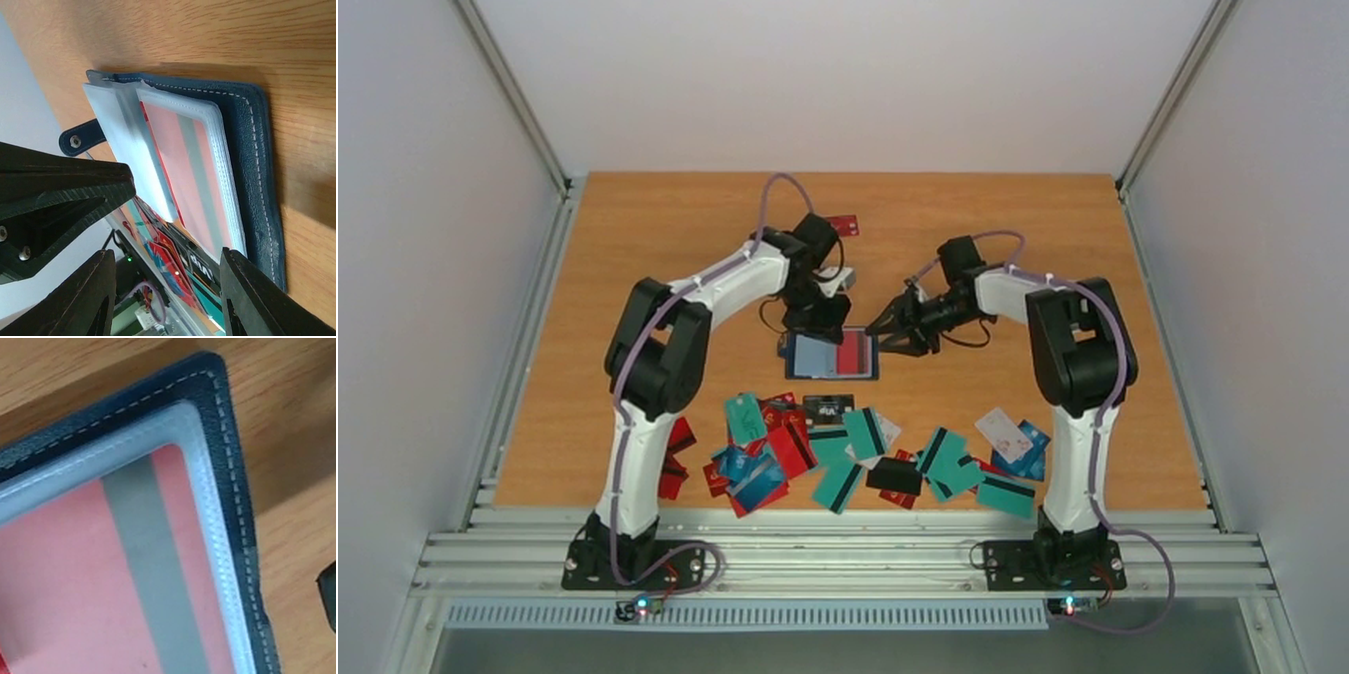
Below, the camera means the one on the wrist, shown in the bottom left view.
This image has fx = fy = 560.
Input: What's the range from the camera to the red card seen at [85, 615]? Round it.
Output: roughly 4 inches
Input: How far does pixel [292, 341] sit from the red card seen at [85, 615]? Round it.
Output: roughly 3 inches
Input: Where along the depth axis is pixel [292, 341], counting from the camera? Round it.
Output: roughly 5 inches
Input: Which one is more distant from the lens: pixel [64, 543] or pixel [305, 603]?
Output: pixel [305, 603]
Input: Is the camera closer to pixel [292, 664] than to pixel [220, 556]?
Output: no
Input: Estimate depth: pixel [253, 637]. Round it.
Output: roughly 6 inches
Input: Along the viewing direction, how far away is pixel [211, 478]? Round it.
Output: roughly 5 inches
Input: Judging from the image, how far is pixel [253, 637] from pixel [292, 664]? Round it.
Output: roughly 1 inch
